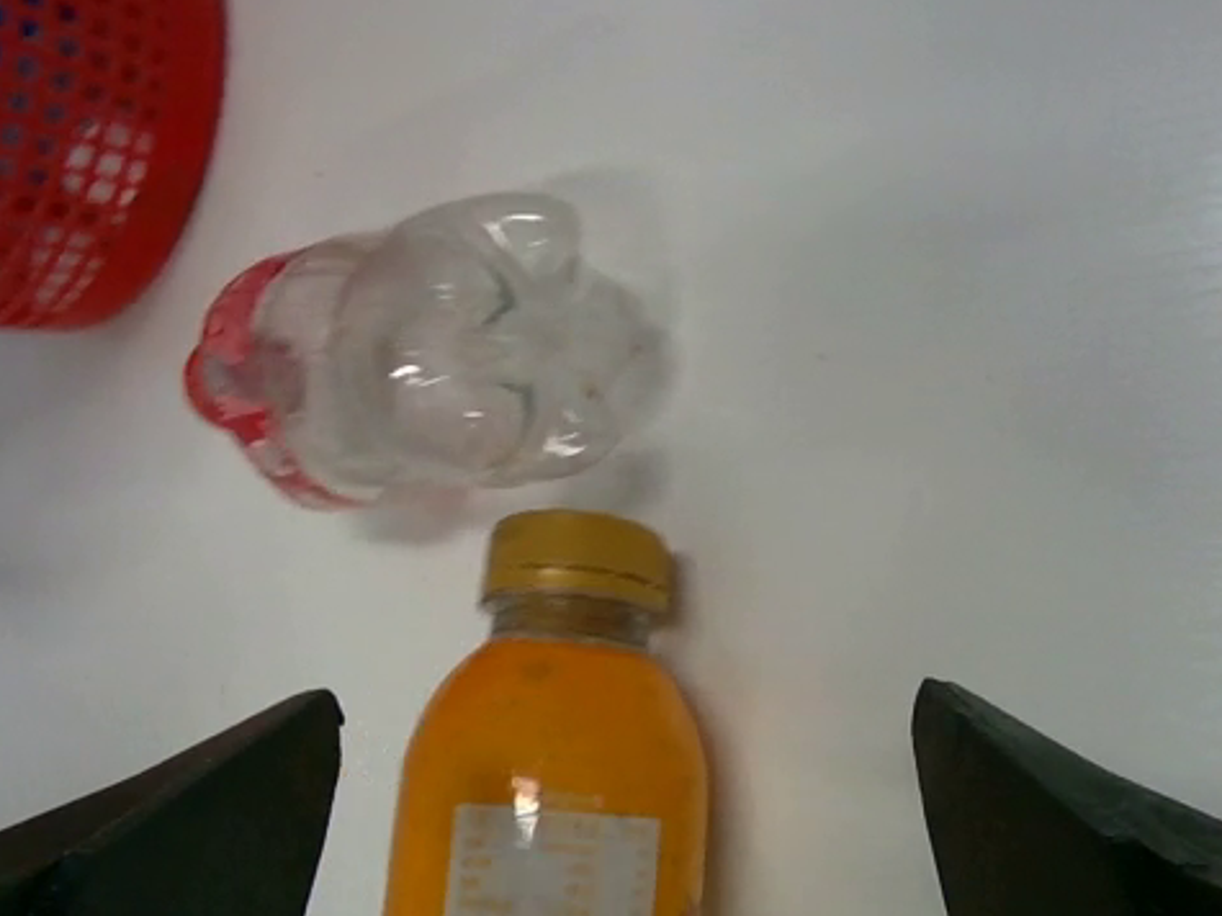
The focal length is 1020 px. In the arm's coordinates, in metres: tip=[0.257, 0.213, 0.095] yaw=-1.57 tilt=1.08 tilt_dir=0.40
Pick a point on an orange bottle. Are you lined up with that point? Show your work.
Orange bottle: pixel (554, 906)
Spot straight below the gripper: (845, 693)
Offset right in the image ≈ -0.026 m
Offset up in the image ≈ -0.035 m
Image right, in the arm's axes = (cos(yaw), sin(yaw)) = (cos(-1.57), sin(-1.57)) = (0.001, -1.000)
Image up, in the arm's axes = (-sin(yaw), cos(yaw)) = (1.000, 0.001)
Move = offset right * image right + offset up * image up = -0.026 * (0.001, -1.000) + (-0.035) * (1.000, 0.001) = (-0.035, 0.026) m
Target = tip + move = (0.257, 0.213) + (-0.035, 0.026) = (0.222, 0.239) m
Length of the move = sqrt((-0.035)^2 + 0.026^2) = 0.044 m
Lined up (within 0.02 m)? 0.044 >= 0.02, so no
